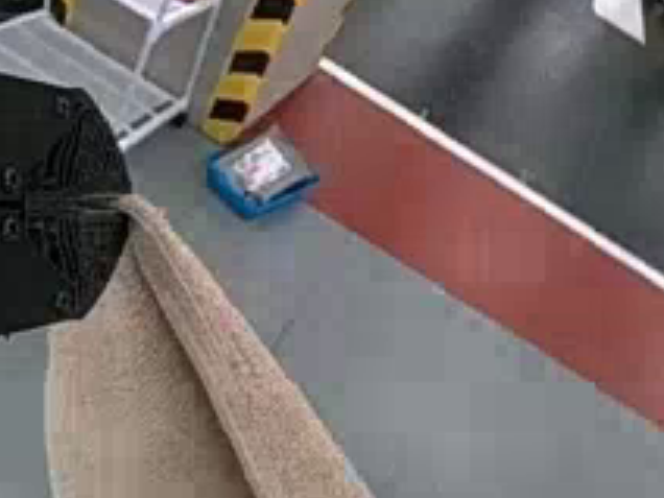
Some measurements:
From the viewpoint of this photo, the blue tray seen at [261, 198] is 1.98 m away.
From the viewpoint of this photo, pixel [571, 274] is 2.57 m away.
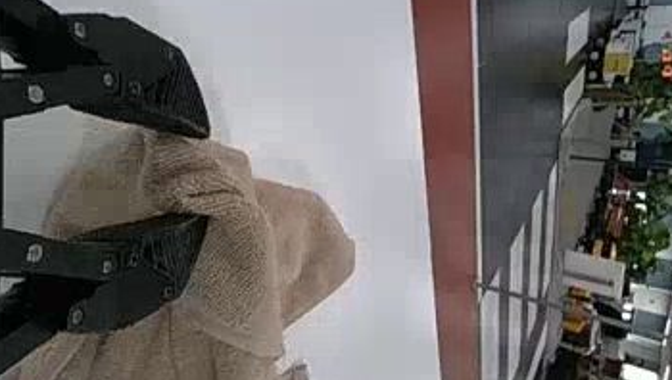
From the viewpoint of this photo, pixel [502, 141] is 3.66 m away.
From the viewpoint of this photo, the towel seen at [233, 281] is 0.24 m away.
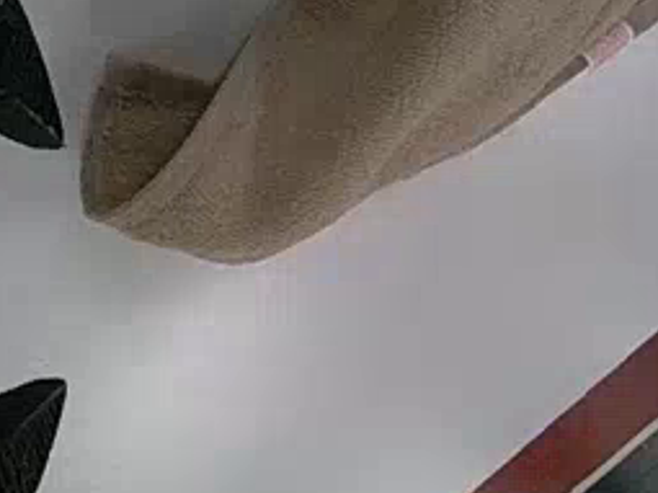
From the viewpoint of this photo, pixel [429, 432] is 0.43 m away.
From the viewpoint of this photo, pixel [589, 318] is 0.45 m away.
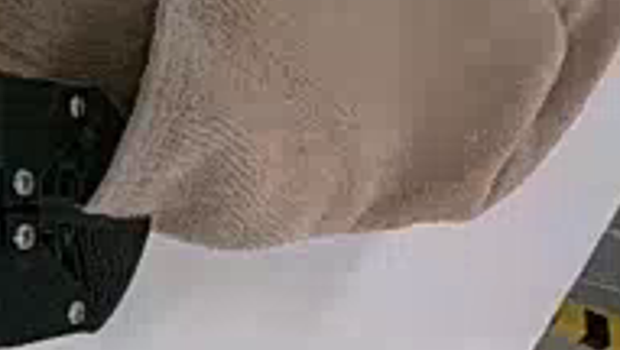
From the viewpoint of this photo, the towel seen at [352, 63] is 0.27 m away.
From the viewpoint of this photo, pixel [47, 11] is 0.22 m away.
